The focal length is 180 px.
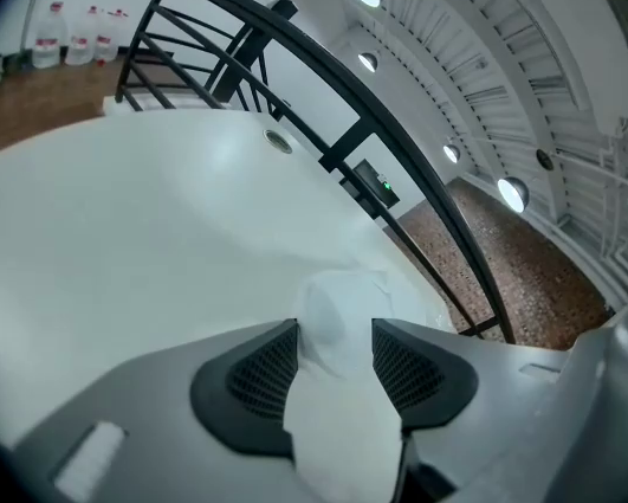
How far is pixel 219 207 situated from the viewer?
0.16 meters

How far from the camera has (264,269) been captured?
0.16 m

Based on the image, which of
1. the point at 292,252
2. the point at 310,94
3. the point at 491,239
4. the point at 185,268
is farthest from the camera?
the point at 310,94

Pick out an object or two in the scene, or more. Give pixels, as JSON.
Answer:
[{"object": "footwear", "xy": [341, 302]}]

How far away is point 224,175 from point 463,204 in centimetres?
577.1

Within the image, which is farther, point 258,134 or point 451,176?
point 451,176

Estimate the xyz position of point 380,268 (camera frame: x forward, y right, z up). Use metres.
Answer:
(0.325, 0.125, -0.033)

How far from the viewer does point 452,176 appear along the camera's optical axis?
4844 mm

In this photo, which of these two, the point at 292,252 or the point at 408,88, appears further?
the point at 408,88

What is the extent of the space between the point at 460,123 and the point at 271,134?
6.07 metres

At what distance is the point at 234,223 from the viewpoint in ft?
0.54

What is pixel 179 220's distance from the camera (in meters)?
0.13

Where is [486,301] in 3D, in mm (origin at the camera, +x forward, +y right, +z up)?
(2136, 2791, -913)

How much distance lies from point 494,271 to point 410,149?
345.6 cm

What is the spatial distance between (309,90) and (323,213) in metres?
5.78

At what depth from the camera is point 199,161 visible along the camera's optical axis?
16.7cm

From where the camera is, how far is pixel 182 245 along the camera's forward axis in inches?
4.80

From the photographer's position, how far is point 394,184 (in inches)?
224.76
